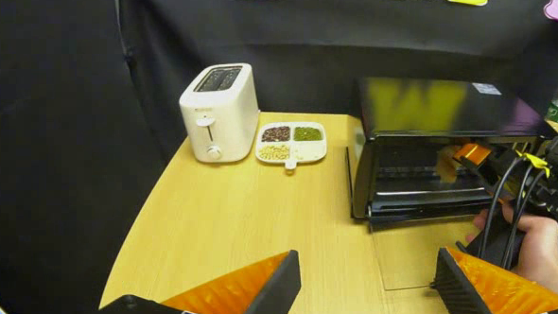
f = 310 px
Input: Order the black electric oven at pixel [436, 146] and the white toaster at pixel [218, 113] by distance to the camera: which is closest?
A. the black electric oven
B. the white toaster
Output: A
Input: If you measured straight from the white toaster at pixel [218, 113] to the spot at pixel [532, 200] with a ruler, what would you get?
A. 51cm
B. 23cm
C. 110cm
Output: A
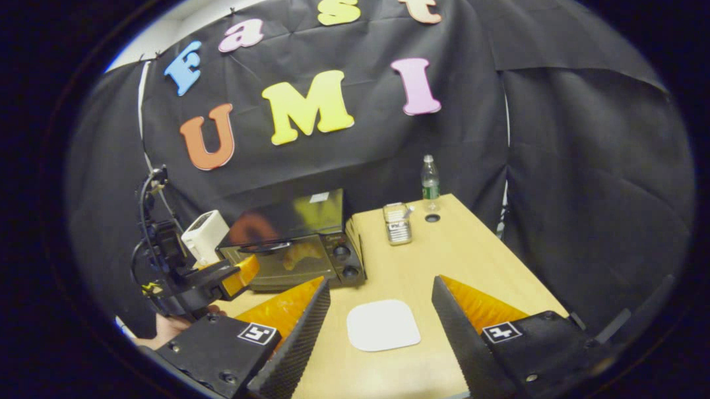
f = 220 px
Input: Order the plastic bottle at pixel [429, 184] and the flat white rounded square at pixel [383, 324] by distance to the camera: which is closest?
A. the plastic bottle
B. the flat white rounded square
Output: B
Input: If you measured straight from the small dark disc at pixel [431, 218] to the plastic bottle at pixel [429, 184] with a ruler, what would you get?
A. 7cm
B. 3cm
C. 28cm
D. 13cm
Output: D
